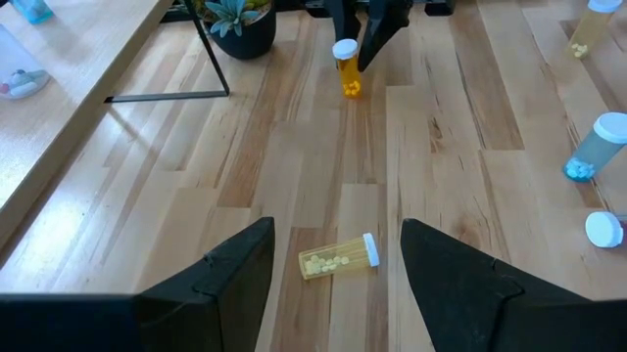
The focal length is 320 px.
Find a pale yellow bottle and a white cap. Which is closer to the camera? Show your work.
Pale yellow bottle: pixel (593, 32), depth ~ 35.5 cm
White cap: pixel (603, 229), depth ~ 23.9 cm
Compare the depths: 23.9 < 35.5
Closer to the camera: white cap
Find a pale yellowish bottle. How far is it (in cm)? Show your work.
Location: (325, 260)
Edge pixels: (335, 245), (341, 270)
Span in the image = sqrt((341 - 335)**2 + (270 - 245)**2) = 26 px
True span ~ 2.2 cm
Depth = focal length * true span / span in the image = 320 * 2.2 / 26 = 27.1 cm
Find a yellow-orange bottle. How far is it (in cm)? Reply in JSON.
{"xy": [345, 48], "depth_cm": 32.1}
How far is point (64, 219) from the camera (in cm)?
34.8
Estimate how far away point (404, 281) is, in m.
0.257
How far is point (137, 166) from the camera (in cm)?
37.9
